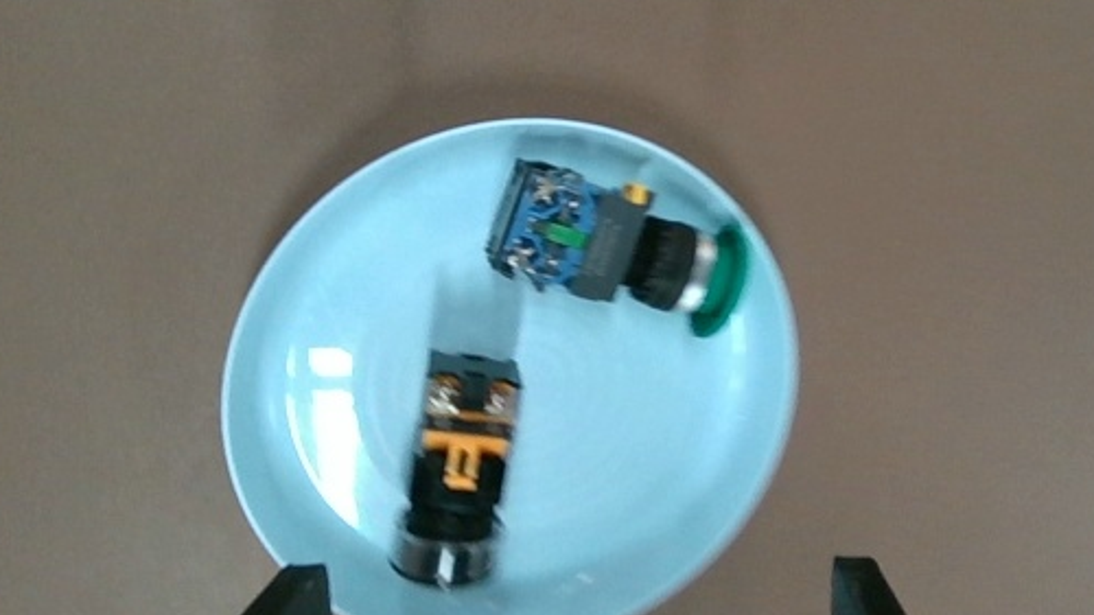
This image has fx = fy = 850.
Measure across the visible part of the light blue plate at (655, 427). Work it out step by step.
True size ~ 18.4 cm
Edge pixels: (224, 387), (795, 387)
Apparent size = 795 - 224 = 571 px
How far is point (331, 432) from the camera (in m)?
0.275
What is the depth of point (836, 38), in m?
0.293
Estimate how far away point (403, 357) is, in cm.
27.6
